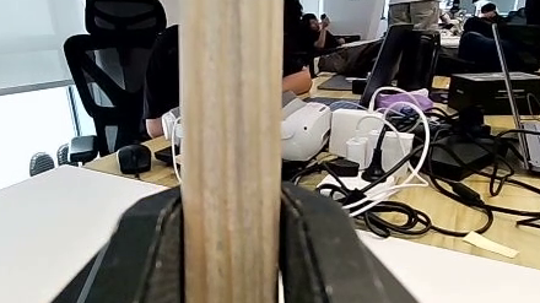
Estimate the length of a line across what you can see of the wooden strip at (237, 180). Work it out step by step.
True span ≈ 2.1 cm
Edge pixels: (183, 180), (279, 180)
Apparent span = 279 - 183 = 96 px
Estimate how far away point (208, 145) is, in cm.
7.9
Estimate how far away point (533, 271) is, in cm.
36.8
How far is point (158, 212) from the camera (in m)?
0.078
